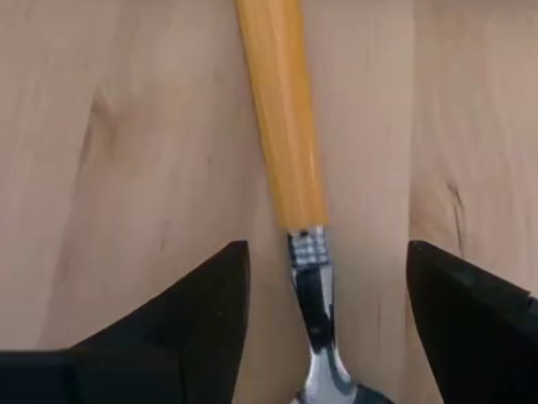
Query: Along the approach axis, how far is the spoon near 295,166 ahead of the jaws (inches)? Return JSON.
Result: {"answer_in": 0.3}
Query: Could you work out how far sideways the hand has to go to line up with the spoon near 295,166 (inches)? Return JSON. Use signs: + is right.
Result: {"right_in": -0.4}
